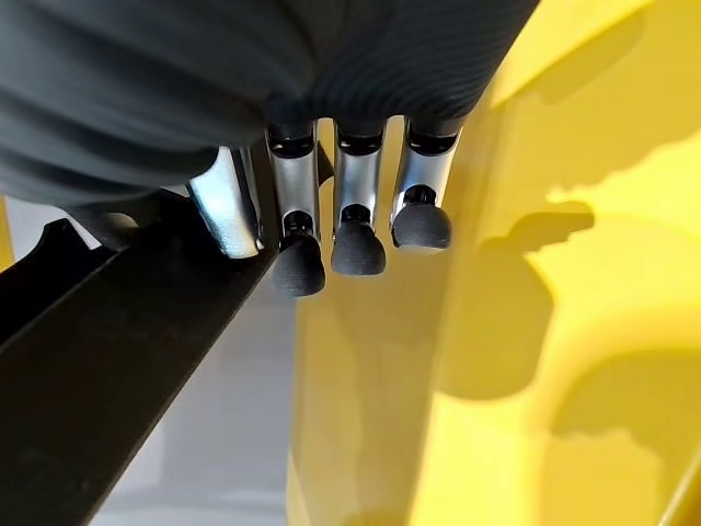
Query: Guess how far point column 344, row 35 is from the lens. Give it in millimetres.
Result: 61 mm
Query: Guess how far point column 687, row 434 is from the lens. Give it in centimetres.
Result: 11.4 cm
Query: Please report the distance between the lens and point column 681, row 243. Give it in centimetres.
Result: 11.5 cm
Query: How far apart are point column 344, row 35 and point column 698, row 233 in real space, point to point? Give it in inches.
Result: 5.1 in
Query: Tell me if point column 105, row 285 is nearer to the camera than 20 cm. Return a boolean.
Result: true
